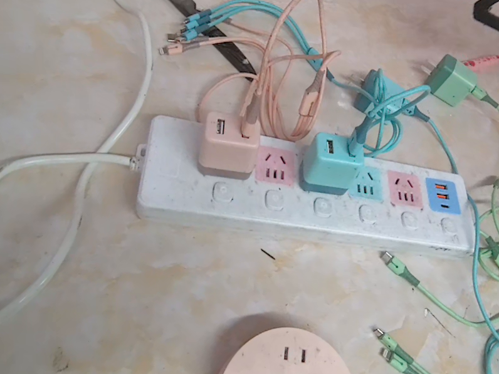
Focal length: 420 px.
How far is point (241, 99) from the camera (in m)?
0.412
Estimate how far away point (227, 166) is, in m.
0.318
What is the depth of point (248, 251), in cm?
34.6
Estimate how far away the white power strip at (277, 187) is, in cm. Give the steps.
Physical size ≈ 29.8 cm
Edge pixels: (142, 165), (471, 219)
Size in the image = √((471 − 142)² + (219 − 165)²) = 333 px
Distance = focal length × physical size / size in the image = 420 × 29.8 / 333 = 37.6 cm
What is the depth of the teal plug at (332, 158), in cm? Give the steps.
Physical size ≈ 4.7 cm
Edge pixels: (327, 193), (337, 135)
Size in the image = √((337 − 327)² + (193 − 135)²) = 59 px
Distance = focal length × physical size / size in the image = 420 × 4.7 / 59 = 33.5 cm
